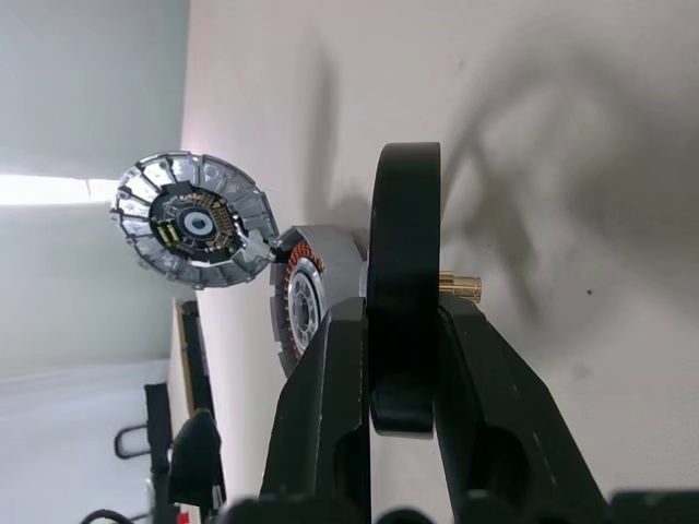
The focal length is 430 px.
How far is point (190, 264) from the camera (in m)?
0.262
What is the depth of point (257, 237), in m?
0.247
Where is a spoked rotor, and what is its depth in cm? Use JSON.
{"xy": [404, 317], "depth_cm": 8.6}
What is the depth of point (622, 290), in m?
0.106
